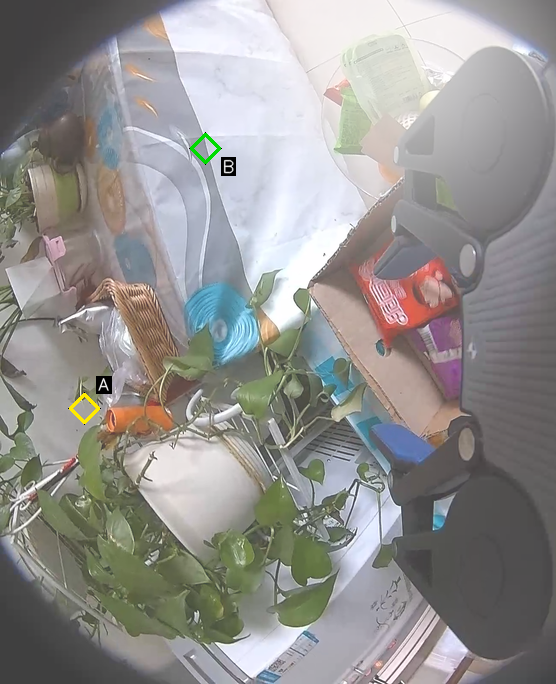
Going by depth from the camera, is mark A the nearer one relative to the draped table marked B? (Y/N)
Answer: N
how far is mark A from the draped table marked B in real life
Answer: about 53.6 cm
